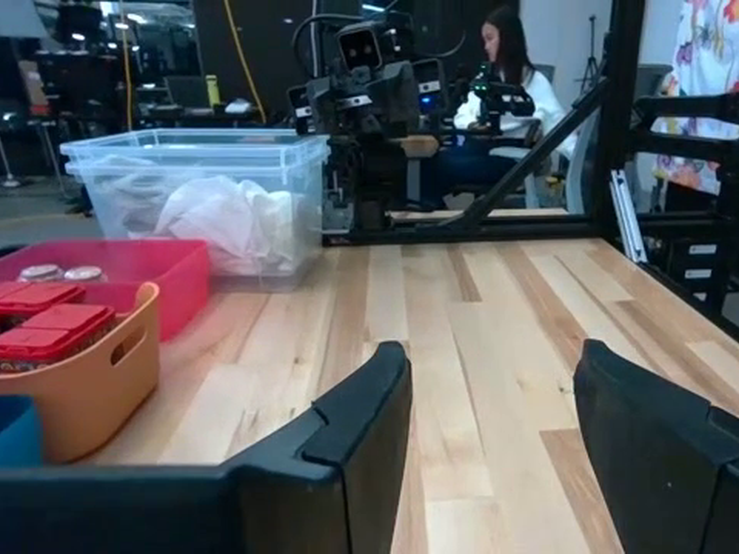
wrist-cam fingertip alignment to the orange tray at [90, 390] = 24.3 centimetres to the left and 12.2 centimetres down.
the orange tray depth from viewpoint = 32.4 centimetres.
